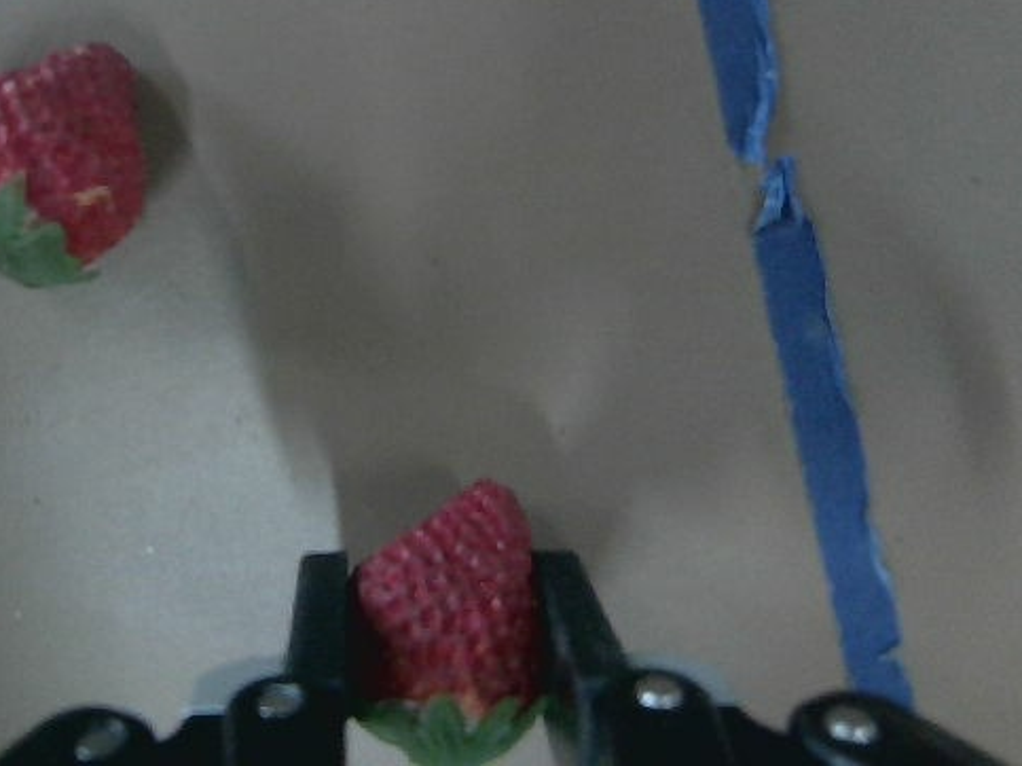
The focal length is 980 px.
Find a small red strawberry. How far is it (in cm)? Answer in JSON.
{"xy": [26, 172], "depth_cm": 13.0}
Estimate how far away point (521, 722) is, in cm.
13.9
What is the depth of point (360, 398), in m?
0.160
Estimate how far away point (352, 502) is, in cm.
16.3
